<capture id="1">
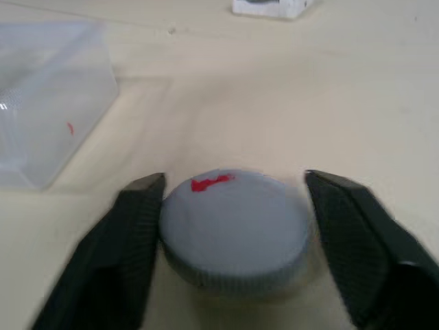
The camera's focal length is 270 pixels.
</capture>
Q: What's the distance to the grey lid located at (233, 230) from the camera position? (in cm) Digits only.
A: 8.1
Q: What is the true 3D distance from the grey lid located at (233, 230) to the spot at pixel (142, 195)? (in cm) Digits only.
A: 2.9
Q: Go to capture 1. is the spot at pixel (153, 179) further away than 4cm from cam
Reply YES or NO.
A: YES
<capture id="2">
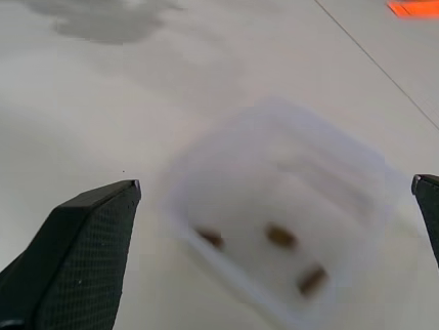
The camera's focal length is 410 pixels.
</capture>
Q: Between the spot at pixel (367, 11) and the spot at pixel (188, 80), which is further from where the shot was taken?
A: spot at pixel (367, 11)
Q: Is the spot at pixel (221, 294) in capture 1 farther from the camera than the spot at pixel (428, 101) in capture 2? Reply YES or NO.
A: NO
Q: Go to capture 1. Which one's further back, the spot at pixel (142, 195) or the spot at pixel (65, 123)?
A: spot at pixel (65, 123)
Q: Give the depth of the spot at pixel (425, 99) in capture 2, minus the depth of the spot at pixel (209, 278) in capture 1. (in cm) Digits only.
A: 27.3
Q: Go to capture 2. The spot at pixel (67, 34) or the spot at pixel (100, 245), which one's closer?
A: spot at pixel (100, 245)
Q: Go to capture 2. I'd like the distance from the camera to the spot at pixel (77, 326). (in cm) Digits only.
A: 6.8
